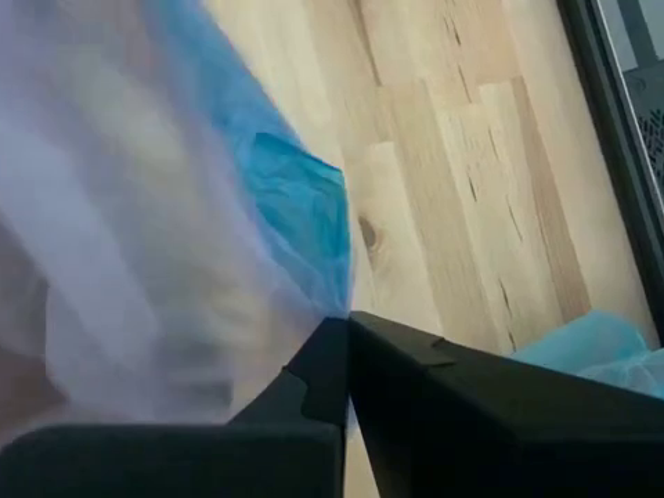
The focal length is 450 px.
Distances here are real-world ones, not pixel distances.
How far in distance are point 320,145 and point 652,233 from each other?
0.29 metres

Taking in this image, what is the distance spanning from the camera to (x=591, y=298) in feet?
1.28

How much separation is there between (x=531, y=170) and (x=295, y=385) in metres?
0.38

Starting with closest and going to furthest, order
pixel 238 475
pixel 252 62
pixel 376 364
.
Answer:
pixel 238 475 < pixel 376 364 < pixel 252 62

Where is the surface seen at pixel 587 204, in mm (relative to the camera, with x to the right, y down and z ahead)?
(220, -39, 401)

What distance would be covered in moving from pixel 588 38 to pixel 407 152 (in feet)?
0.63

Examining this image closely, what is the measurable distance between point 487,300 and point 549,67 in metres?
0.22

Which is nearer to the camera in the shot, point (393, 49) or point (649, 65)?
point (393, 49)

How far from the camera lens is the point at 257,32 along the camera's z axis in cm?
36.2

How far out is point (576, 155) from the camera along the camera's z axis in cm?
40.4

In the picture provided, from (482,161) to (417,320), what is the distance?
0.15 meters

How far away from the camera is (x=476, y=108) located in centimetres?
39.1

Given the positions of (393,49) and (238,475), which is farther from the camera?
(393,49)

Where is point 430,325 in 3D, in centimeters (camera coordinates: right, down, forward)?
(7.8, 6.1, 36.2)

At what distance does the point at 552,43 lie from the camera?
0.41 metres

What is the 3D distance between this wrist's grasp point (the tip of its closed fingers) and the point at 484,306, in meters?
0.29

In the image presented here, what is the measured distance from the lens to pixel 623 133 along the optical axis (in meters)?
0.39

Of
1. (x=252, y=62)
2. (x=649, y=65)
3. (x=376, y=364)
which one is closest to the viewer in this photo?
(x=376, y=364)

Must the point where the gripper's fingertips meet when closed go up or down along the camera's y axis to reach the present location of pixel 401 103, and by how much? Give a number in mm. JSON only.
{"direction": "up", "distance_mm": 141}

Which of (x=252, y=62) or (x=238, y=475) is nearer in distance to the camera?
(x=238, y=475)

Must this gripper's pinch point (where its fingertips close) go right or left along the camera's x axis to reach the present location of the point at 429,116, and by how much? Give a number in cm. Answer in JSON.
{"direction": "right", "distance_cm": 7.8}

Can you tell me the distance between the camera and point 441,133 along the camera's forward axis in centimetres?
38.2

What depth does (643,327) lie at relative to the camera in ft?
1.31

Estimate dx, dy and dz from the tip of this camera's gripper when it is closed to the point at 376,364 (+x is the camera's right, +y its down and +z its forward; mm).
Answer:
(4, 1, -32)

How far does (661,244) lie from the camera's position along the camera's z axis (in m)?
0.39

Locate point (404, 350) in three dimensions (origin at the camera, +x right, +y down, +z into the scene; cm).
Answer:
(1.2, 1.7, 7.6)

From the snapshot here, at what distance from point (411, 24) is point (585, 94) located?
0.552 feet
